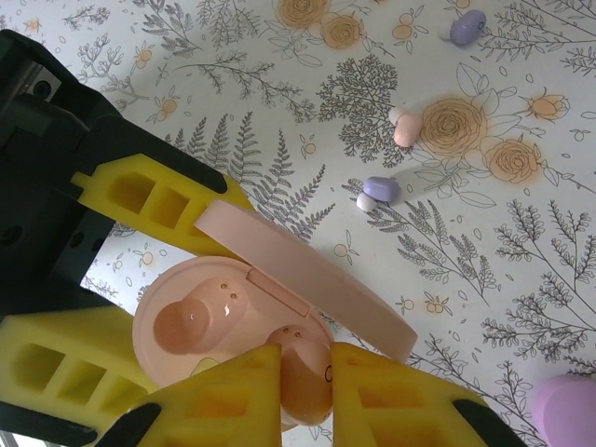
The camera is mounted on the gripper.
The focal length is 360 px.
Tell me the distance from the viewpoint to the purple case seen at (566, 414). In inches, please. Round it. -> Around 6 inches.
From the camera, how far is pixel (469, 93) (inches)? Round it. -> That's 9 inches.
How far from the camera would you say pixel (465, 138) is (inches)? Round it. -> Depth: 9 inches.
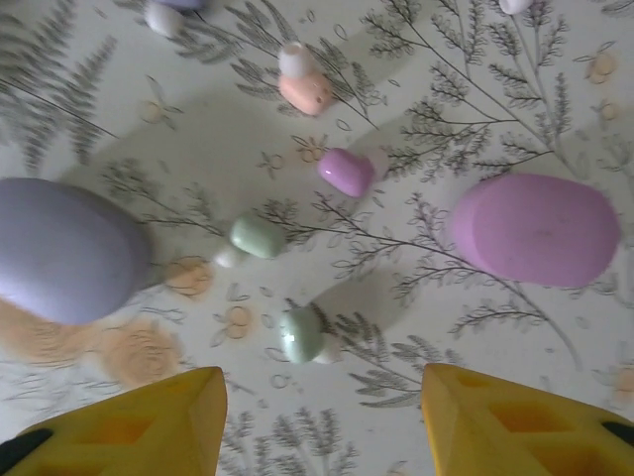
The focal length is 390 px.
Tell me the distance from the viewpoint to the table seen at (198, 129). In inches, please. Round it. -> Around 6 inches.
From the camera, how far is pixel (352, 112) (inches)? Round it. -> That's 6 inches.
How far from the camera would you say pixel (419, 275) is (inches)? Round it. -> Depth: 6 inches.
